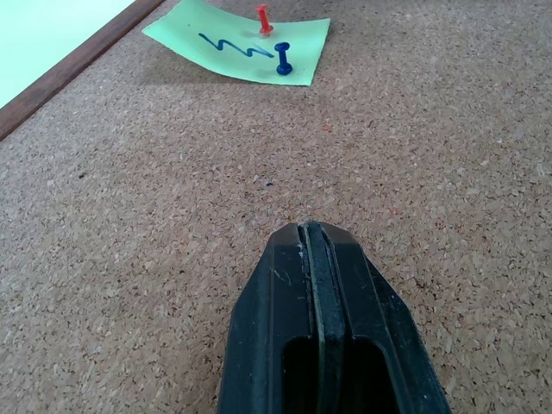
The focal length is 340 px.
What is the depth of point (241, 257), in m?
0.108
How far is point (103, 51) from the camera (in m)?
0.193
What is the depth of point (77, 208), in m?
0.129
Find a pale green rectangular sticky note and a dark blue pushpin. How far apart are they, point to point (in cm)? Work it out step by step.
Pale green rectangular sticky note: pixel (196, 29), depth ≈ 17.1 cm
Dark blue pushpin: pixel (285, 68), depth ≈ 15.7 cm
Gap across the image ≈ 5.2 cm
Depth gap = 17.1 − 15.7 = 1.4 cm
Straight-line distance = √(gap across the image² + depth gap²) = √(5.2² + 1.4²) = 5.4 cm
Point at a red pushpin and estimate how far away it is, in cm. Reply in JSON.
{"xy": [265, 30], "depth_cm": 17.7}
